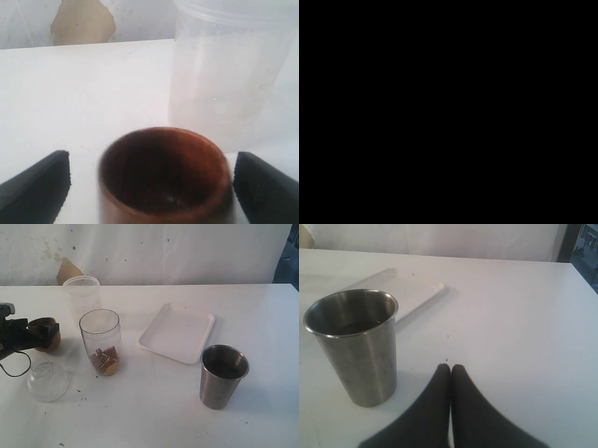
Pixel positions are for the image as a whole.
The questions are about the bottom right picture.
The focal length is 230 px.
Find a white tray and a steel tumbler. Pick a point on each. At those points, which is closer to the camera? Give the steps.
White tray: pixel (399, 294), depth ≈ 53.3 cm
Steel tumbler: pixel (355, 350), depth ≈ 22.0 cm
Comparison: 22.0 < 53.3
Closer to the camera: steel tumbler
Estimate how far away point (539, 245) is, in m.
0.70
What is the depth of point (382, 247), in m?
0.76
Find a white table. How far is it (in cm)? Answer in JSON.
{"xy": [523, 317], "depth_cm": 45.5}
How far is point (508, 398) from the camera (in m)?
0.30
